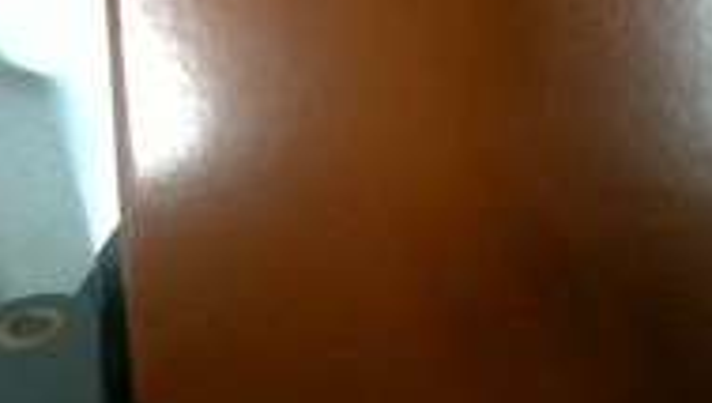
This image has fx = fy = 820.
Checking: how far is the glossy brown box near (x=536, y=129) from my camera right now?
=> Roughly 0.063m from the viewpoint.
Which is closer to the camera if you compare the surface at (x=20, y=65) and the surface at (x=288, y=58)?
=> The surface at (x=288, y=58), it seems.
Measure the surface at (x=389, y=370) to the glossy brown box near (x=536, y=129), straight line.
=> Just about 0.024m.
